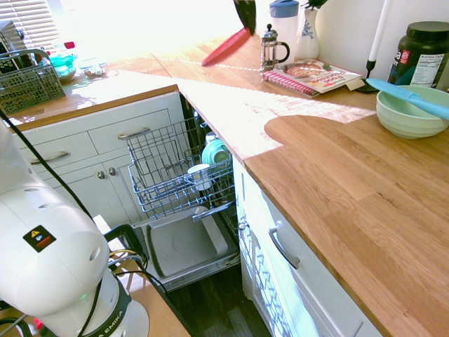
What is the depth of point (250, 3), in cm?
64.3
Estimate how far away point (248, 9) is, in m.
0.65
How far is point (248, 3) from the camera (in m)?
0.64
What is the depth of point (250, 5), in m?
0.65
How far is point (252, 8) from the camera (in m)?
0.66
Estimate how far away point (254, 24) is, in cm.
70.0
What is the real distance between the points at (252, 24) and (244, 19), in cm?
2.7
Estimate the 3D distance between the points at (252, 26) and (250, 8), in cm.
4.8
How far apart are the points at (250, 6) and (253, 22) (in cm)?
4.6
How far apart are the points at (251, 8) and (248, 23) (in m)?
0.04
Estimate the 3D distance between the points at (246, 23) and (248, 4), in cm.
5.2
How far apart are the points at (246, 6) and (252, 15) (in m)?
0.03
